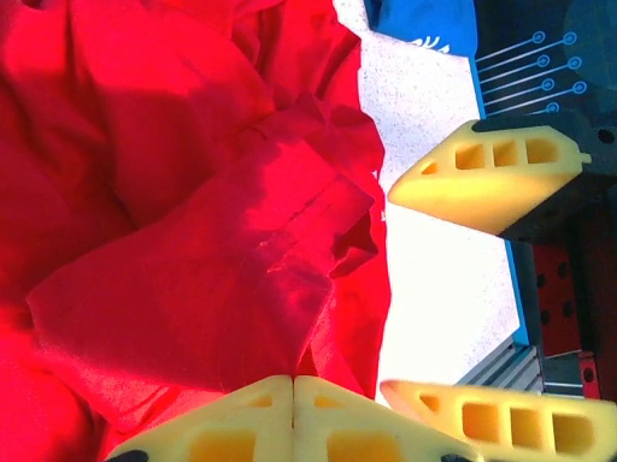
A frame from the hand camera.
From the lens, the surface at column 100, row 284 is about 160 millimeters away.
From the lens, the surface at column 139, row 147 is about 232 millimeters away.
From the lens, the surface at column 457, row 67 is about 694 millimeters away.
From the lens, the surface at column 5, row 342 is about 193 millimeters away.
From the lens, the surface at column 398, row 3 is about 515 millimeters away.
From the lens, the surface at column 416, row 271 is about 520 millimeters away.
